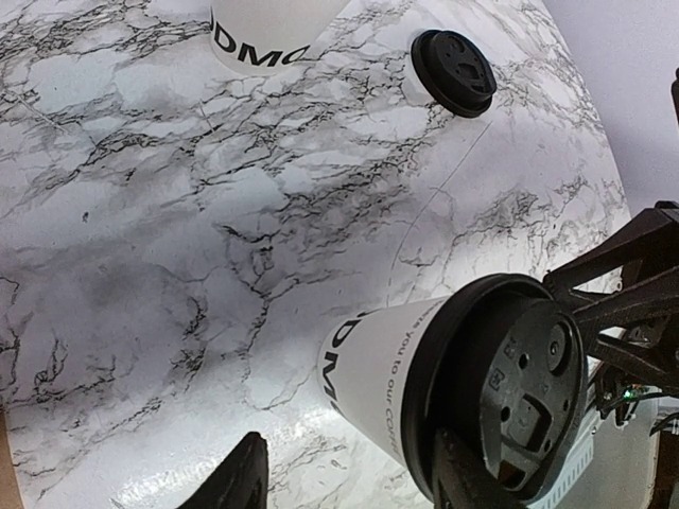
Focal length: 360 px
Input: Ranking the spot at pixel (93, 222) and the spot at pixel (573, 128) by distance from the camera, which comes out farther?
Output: spot at pixel (573, 128)
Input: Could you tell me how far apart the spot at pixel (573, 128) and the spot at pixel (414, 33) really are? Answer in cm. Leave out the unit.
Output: 26.7
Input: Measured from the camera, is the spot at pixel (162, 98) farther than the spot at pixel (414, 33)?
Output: no
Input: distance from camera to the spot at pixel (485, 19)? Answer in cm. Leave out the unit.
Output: 33.0
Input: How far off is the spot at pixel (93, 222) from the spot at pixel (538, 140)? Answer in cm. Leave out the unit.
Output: 39.4
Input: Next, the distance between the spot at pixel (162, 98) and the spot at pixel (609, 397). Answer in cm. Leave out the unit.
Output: 53.6
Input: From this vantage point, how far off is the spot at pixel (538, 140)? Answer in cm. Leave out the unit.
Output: 33.1
